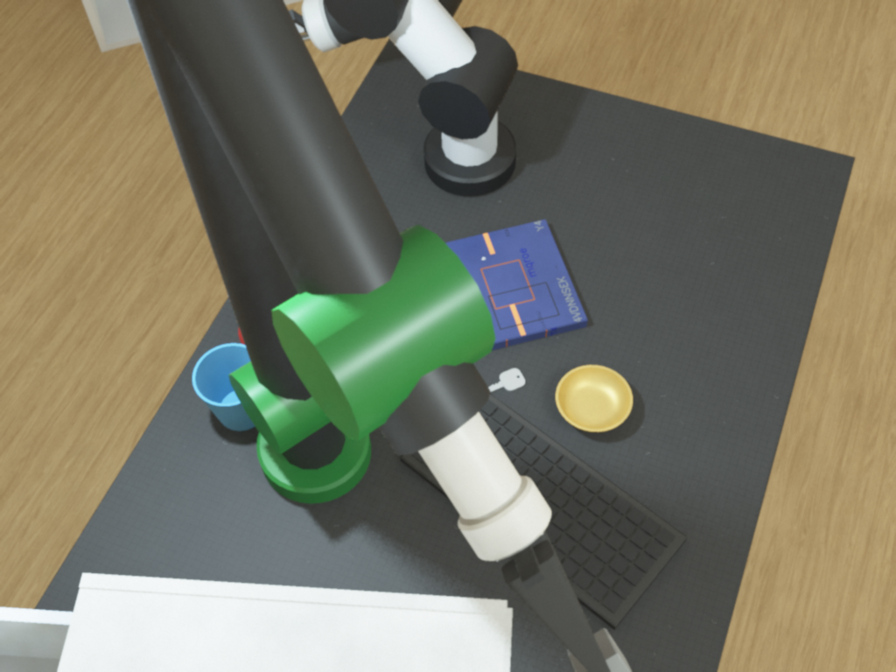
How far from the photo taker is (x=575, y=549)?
1161 millimetres

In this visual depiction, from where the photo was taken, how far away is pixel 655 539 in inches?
45.95

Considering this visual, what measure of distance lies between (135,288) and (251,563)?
1291 mm

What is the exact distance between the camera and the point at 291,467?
1203 mm

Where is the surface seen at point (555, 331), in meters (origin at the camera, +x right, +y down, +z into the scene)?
(0.130, -0.006, 1.324)

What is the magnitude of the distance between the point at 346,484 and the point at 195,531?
17.5 centimetres

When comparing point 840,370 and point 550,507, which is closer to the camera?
point 550,507

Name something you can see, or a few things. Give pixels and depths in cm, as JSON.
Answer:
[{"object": "bowl", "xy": [593, 398], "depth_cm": 127.6}]

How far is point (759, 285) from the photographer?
4.472 feet

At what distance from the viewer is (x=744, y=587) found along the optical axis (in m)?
1.937

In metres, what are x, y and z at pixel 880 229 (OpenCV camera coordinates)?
(0.942, -0.231, 2.368)

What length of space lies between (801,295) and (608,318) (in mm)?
244

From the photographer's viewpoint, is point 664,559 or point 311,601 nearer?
point 311,601

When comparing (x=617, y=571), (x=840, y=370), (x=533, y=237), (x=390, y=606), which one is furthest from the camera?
(x=840, y=370)

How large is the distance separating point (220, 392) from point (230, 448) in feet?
0.226

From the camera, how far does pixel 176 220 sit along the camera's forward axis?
2437mm

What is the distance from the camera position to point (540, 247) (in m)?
1.386

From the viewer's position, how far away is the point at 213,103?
0.635 meters
